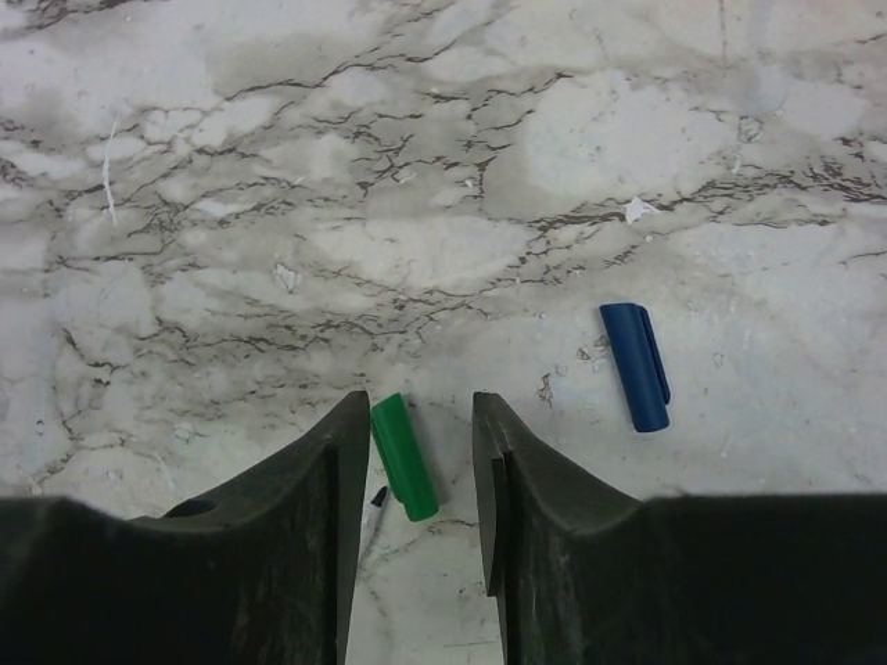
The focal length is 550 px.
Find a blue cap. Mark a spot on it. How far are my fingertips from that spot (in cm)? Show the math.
Where the fingertips would meet: at (420, 402), depth ≈ 14.9 cm
Blue cap: at (627, 319), depth ≈ 16.9 cm
Forward = object depth - fingertip depth = 16.9 - 14.9 = 2.0 cm
Right of the fingertips ≈ 6.3 cm
Down from the fingertips ≈ -2.3 cm
Straight-line distance = √(forward² + right² + down²) = √(2.0² + 6.3² + (-2.3)²) = 7.0 cm
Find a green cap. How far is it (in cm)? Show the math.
Pixel: (390, 419)
Edges: (382, 402), (422, 518)
Span in pixels = √((422 - 382)² + (518 - 402)²) = 123 px
True span ≈ 4.0 cm
Distance from the camera = focal length × true span / span in pixels = 550 × 4.0 / 123 = 17.9 cm
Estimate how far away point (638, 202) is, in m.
0.18
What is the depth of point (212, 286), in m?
0.20
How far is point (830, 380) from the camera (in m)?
0.17
